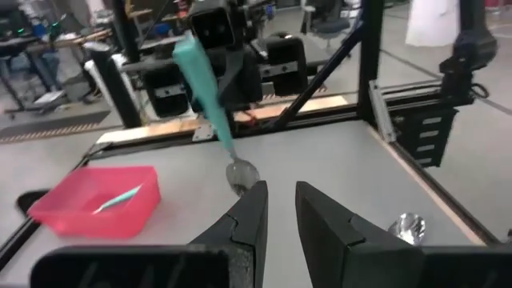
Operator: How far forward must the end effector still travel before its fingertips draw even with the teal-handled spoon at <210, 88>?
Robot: about 4.8 inches
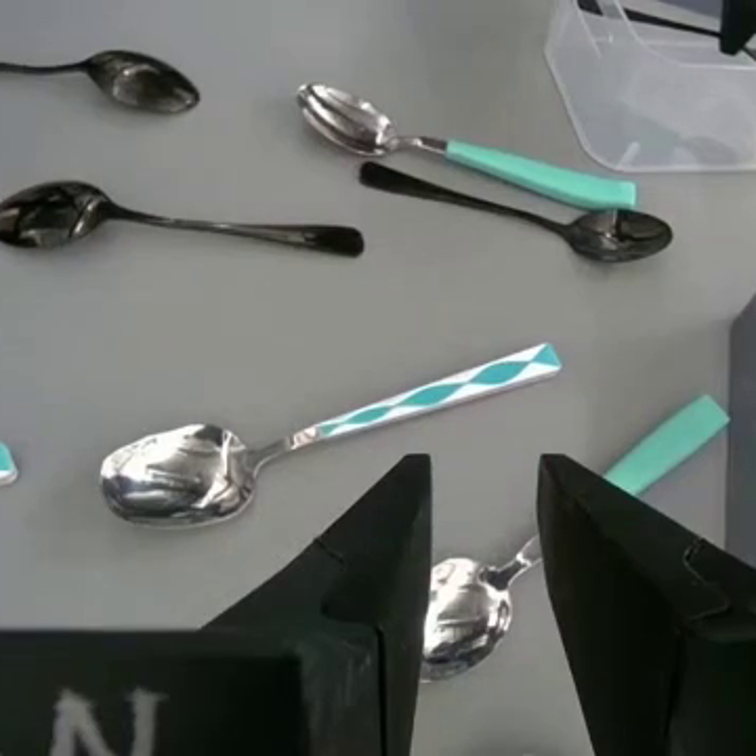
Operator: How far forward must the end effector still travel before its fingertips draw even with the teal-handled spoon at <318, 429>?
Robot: about 6.4 inches
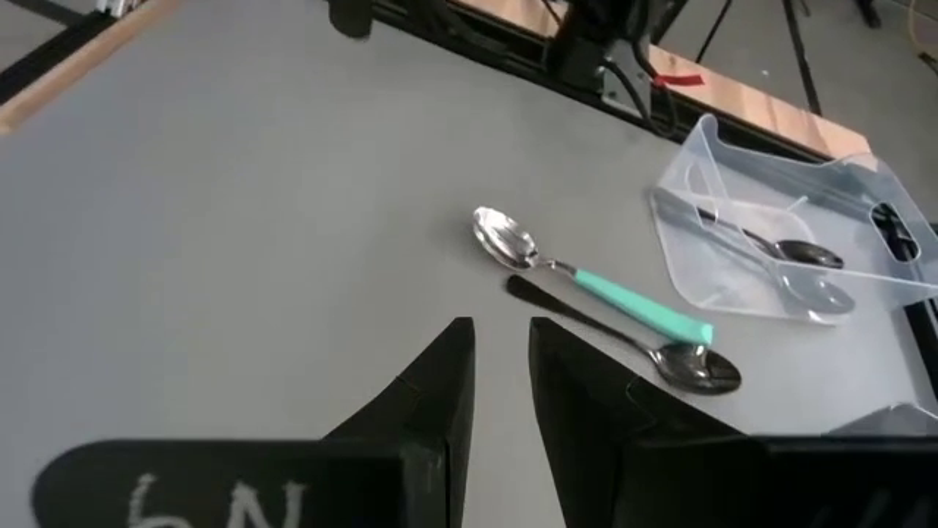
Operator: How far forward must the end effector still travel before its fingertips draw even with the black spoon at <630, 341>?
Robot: about 7.8 inches
